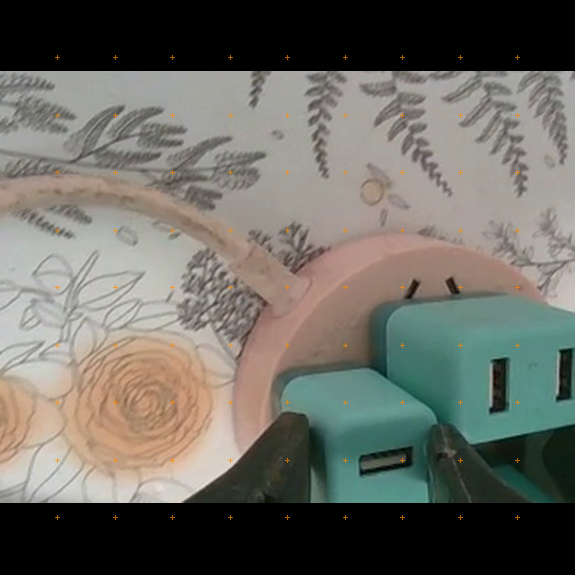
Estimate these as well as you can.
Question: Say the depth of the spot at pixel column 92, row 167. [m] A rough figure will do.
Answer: 0.18

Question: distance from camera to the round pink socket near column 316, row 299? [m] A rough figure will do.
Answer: 0.18

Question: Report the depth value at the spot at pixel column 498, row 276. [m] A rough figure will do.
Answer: 0.19

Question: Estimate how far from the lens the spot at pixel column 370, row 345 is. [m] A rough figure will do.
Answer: 0.18

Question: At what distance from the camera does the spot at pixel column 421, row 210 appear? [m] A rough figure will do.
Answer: 0.22

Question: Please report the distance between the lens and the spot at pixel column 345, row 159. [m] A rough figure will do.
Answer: 0.21

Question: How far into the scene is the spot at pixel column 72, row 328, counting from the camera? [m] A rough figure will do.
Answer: 0.19

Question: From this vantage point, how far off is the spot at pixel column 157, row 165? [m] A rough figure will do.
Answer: 0.19

